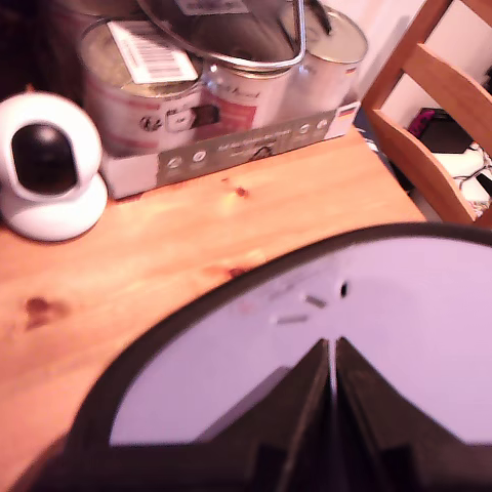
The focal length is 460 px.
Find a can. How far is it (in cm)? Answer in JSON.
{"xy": [141, 118], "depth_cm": 39.0}
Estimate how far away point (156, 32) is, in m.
0.404
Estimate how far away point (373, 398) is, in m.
0.094
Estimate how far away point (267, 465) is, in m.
0.061
